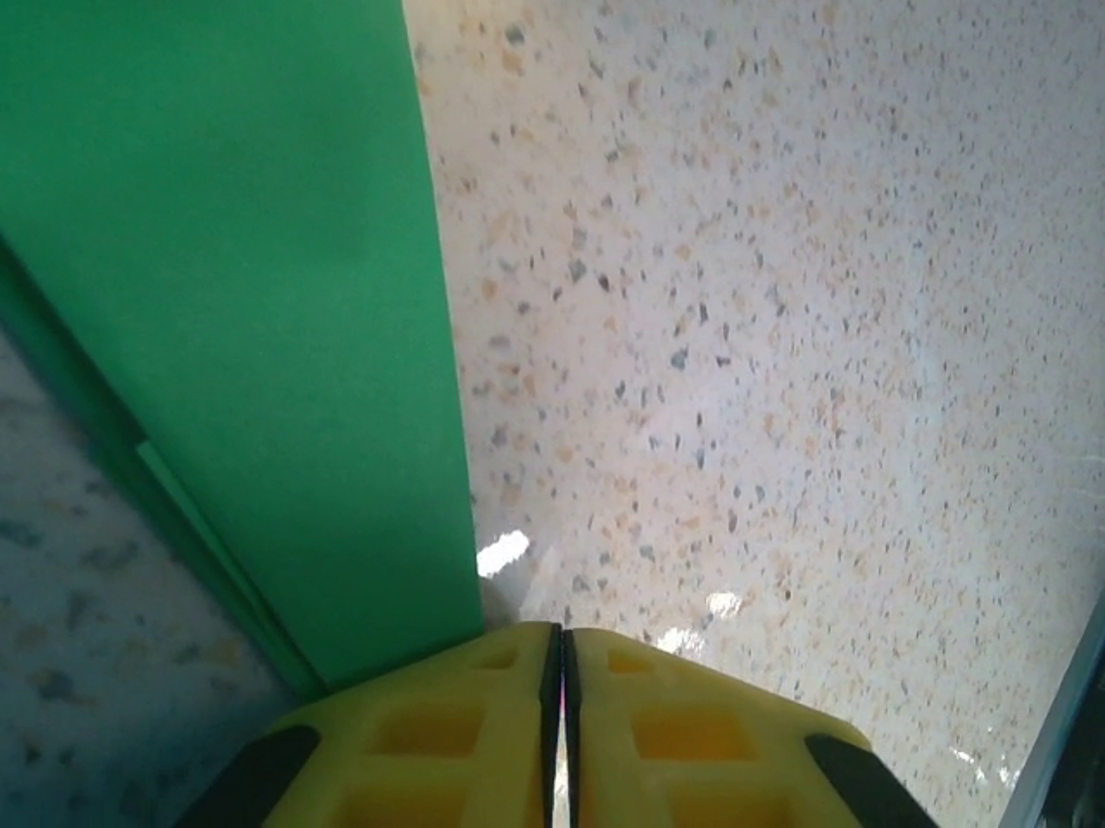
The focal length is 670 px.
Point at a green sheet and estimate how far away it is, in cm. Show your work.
Position in the image: (225, 288)
Opposite edges: (35, 363), (446, 311)
Apparent size = sqrt((446 - 35)^2 + (363 - 311)^2) = 414 px
Actual size ≈ 4.1 cm
Depth = focal length * actual size / apparent size = 670 * 4.1 / 414 = 6.6 cm
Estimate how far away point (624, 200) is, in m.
0.10
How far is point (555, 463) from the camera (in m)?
0.10
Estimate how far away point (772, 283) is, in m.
0.13
